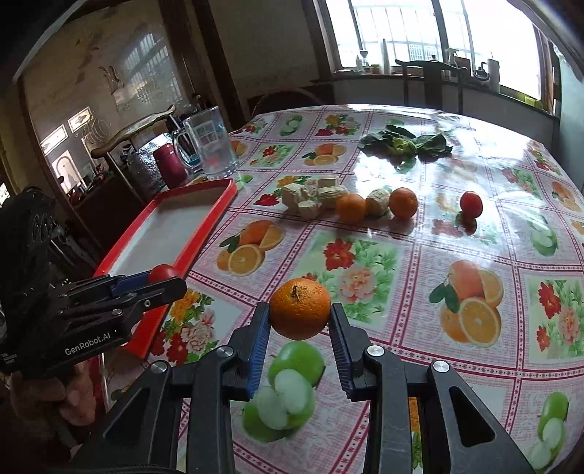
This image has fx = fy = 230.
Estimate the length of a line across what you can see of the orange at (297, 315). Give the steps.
True span ≈ 3.3 cm
Edge pixels: (292, 339), (306, 278)
Span in pixels = sqrt((306 - 292)^2 + (339 - 278)^2) = 63 px
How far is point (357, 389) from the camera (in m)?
0.060
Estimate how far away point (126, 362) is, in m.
0.178
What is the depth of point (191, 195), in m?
0.385
